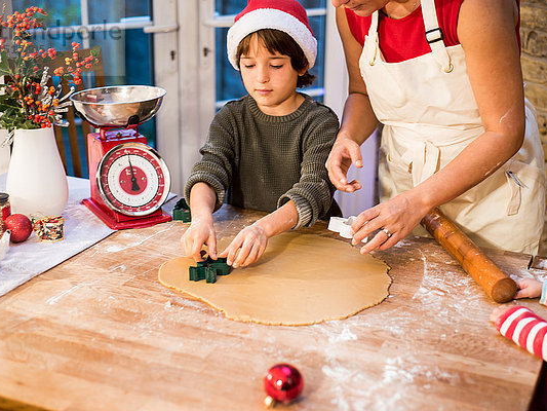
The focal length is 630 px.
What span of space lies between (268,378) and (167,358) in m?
0.20

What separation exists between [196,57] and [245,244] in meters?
1.71

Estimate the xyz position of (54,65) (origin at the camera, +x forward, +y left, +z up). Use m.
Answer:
(2.09, 0.73, 0.47)

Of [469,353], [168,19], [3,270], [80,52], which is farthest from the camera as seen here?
[168,19]

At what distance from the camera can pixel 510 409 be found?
95cm

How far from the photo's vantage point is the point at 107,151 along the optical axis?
163 cm

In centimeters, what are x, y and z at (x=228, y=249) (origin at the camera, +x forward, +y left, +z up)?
(138, 10, -10)

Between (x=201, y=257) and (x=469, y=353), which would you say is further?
(x=201, y=257)

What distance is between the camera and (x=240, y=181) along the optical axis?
6.05ft

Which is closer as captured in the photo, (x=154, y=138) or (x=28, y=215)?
(x=28, y=215)

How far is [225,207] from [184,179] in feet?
4.10

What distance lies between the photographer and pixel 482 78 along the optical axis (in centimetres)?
139

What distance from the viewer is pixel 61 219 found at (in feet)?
5.10

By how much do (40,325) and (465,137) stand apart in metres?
1.11

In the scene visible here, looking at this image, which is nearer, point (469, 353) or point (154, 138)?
point (469, 353)

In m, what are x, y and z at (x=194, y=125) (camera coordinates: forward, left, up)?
(2.98, 0.38, 0.38)

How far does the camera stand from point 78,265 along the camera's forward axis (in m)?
1.43

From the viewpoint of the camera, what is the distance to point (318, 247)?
1543 millimetres

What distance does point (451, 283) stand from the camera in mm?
1346

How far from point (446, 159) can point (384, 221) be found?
38cm

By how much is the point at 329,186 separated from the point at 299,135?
19 centimetres

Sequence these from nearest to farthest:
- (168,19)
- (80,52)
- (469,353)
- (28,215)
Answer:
(469,353) → (28,215) → (80,52) → (168,19)

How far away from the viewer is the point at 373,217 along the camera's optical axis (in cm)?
139
